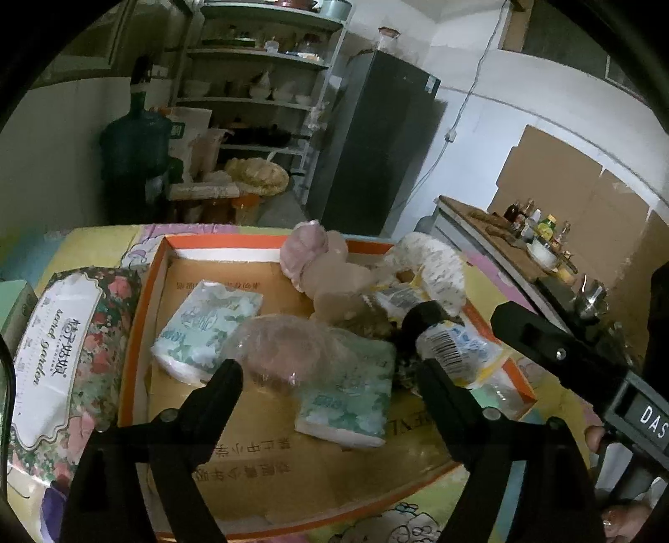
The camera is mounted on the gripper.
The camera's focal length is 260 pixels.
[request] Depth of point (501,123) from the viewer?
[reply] roughly 1084 mm
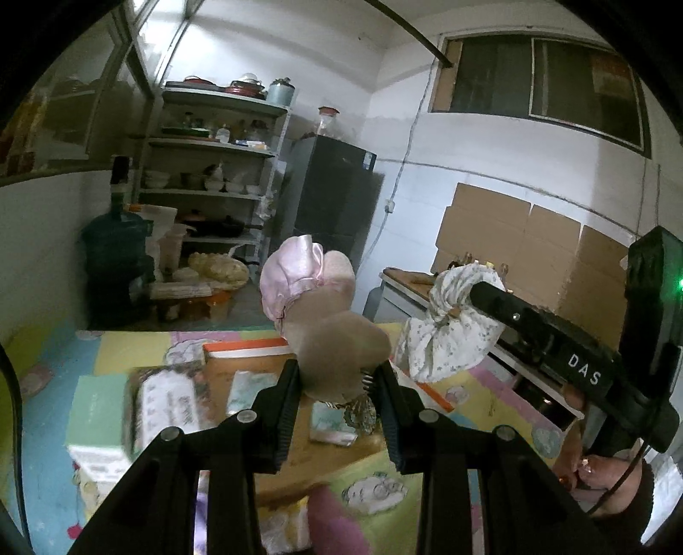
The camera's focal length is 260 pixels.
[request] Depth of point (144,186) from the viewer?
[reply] roughly 1281 mm
